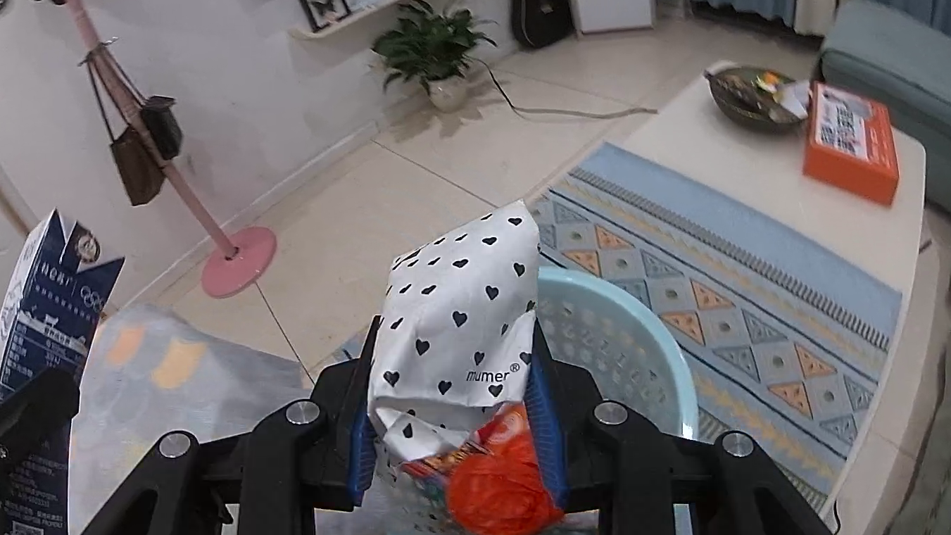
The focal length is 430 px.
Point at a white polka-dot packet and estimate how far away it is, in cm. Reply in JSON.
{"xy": [452, 346], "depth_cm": 9.0}
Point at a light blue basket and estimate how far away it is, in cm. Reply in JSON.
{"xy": [597, 327], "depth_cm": 35.9}
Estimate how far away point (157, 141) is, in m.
1.171
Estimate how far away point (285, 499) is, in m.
0.054
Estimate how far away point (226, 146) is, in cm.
158.1
